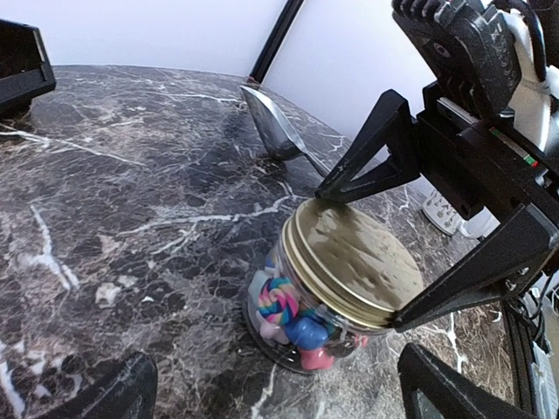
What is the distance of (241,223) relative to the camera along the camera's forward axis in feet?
0.781

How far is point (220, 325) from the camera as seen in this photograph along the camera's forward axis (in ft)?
0.515

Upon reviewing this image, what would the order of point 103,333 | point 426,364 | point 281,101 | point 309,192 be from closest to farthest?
point 426,364 → point 103,333 → point 309,192 → point 281,101

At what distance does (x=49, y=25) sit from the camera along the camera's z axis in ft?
0.951

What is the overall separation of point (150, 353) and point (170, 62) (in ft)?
1.868

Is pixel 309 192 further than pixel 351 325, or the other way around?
pixel 309 192

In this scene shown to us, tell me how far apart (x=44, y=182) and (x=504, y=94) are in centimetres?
25.8

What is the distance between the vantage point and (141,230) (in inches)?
7.21

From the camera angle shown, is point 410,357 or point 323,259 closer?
point 410,357

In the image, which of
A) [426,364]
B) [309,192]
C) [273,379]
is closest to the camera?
[426,364]

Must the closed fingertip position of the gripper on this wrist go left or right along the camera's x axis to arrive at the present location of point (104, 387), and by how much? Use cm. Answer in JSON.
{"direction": "left", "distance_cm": 4.9}

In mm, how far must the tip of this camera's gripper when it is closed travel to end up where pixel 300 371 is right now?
71

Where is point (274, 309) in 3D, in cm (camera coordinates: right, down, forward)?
(0.1, 4.6, 13.6)

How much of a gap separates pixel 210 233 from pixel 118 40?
42.2cm

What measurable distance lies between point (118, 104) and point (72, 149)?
0.402ft

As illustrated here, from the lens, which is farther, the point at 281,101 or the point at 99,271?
the point at 281,101

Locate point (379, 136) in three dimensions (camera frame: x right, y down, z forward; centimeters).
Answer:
(5.9, -4.1, 15.6)

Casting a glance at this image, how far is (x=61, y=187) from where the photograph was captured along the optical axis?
6.87 inches

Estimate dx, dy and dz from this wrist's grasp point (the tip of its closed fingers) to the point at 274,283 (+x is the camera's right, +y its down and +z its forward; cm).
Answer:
(-0.1, -2.0, 4.5)

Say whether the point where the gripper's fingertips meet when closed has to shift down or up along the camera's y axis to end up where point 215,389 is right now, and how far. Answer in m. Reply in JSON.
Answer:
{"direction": "down", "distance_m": 0.032}

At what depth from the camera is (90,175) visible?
197mm

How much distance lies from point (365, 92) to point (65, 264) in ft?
2.358

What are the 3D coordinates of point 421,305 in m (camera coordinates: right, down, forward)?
(0.062, 0.039, 0.110)

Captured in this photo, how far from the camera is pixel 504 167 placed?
10.3 cm

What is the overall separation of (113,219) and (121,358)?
0.312 ft

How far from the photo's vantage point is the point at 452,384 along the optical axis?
6.1 centimetres

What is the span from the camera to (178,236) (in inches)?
7.70
